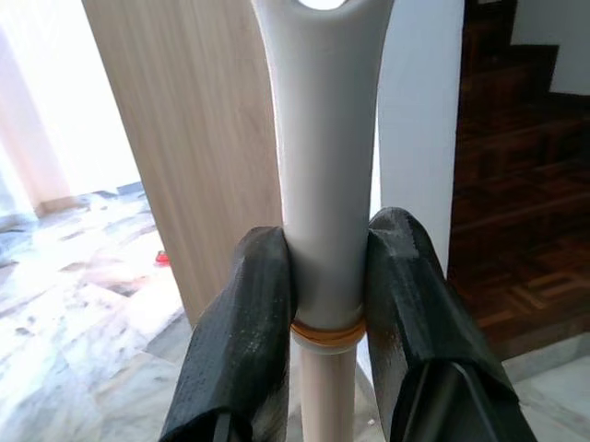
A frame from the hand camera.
What's the range from the camera to the broom handle seen at x=323, y=184? [cm] Answer: 7.6
Tell me the depth offset from the spot at x=301, y=123 to the spot at x=74, y=391. [cm] Answer: 106.8
I'd like to know the distance between the spot at x=17, y=375 and the broom handle seen at x=323, y=184. [cm] Answer: 158.2
Compare the spot at x=120, y=337 with the spot at x=552, y=394: which one is closer to the camera? Answer: spot at x=552, y=394
From this vantage point, how far off is the spot at x=17, y=375? [cm] Answer: 123.7
What is the distance between the camera and the spot at x=285, y=154? [cm] Answer: 7.9
Compute the depth of the spot at x=148, y=175 in camera coordinates. [cm] Answer: 93.9
Tell me the distance between the spot at x=148, y=175 and the spot at x=74, y=391. [cm] Answer: 73.5
